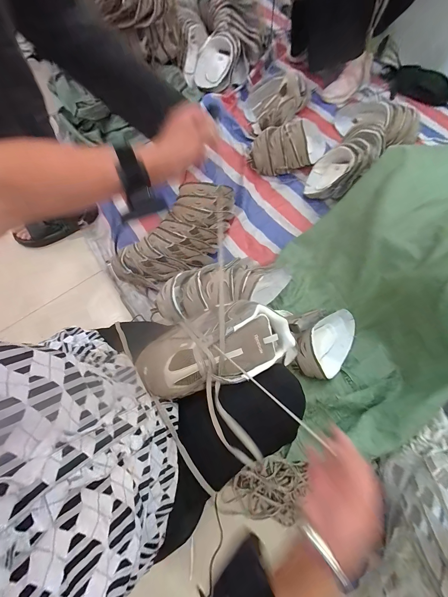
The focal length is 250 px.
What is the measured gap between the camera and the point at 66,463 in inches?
8.03

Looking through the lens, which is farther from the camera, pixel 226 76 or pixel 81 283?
pixel 226 76

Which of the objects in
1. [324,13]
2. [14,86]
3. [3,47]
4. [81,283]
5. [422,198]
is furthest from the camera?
[324,13]

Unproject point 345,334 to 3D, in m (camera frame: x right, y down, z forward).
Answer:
(0.392, 0.115, 0.802)

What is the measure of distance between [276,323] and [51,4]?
0.872 m

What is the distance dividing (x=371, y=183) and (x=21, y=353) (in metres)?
0.953

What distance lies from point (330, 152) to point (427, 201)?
44.4cm

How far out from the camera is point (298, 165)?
3.281ft

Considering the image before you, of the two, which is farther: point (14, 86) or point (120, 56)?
point (120, 56)

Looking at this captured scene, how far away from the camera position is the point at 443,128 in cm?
114.9

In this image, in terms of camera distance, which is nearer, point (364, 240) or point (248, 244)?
point (364, 240)

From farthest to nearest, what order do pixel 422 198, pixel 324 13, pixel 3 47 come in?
pixel 324 13
pixel 422 198
pixel 3 47

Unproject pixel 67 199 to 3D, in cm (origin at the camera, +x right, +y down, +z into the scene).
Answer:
(-18.8, -11.9, 29.8)

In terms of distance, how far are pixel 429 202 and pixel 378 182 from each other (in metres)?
0.150

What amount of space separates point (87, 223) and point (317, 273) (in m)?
0.861

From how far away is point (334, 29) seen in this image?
1105 millimetres

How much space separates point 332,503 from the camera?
0.916 ft

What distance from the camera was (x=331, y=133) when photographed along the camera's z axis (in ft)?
3.914

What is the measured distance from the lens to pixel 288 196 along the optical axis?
1021 mm

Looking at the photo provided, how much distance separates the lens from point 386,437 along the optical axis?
576 millimetres

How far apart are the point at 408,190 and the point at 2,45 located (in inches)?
40.00

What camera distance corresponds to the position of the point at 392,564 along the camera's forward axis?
0.529 m

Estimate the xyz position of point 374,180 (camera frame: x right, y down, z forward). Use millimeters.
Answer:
(474, -371, 777)
